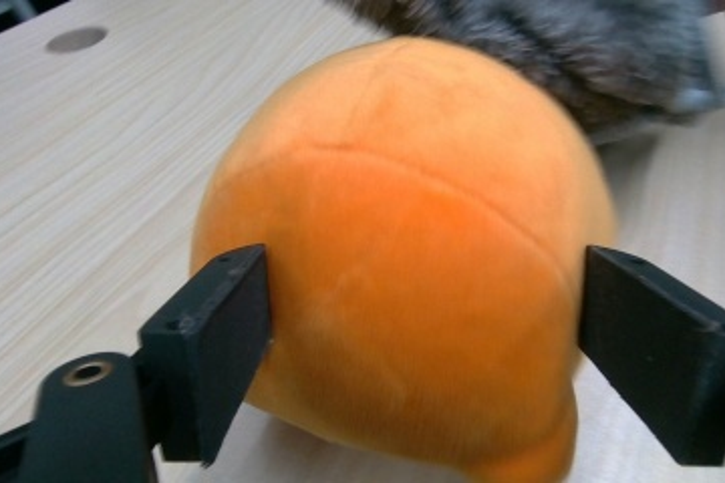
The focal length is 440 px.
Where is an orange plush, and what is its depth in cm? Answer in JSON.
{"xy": [409, 180], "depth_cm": 8.5}
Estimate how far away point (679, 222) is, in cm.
21.0
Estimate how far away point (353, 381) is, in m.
0.092
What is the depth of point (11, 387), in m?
0.174
